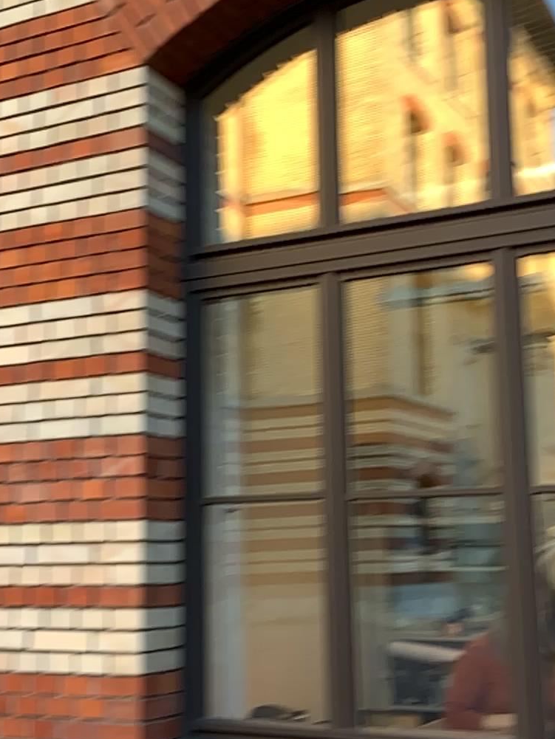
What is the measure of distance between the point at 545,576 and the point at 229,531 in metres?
1.14

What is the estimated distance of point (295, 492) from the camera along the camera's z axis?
14.2ft

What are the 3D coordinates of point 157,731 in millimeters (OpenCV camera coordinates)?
(-381, 1145, 3720)

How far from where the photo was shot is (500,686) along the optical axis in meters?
3.99

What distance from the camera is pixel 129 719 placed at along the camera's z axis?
3.72 meters

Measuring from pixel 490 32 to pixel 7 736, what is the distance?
9.16ft

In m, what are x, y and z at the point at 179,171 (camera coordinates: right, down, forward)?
(-0.34, -0.68, 4.03)

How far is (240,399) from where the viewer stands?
176 inches

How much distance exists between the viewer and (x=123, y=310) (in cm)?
394

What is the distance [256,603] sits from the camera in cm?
432

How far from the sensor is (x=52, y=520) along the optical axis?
395 cm

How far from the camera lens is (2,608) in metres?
4.00

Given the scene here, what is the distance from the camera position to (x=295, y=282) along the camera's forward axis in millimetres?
4028

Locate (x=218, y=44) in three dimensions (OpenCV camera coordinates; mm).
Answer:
(-208, -1144, 4111)
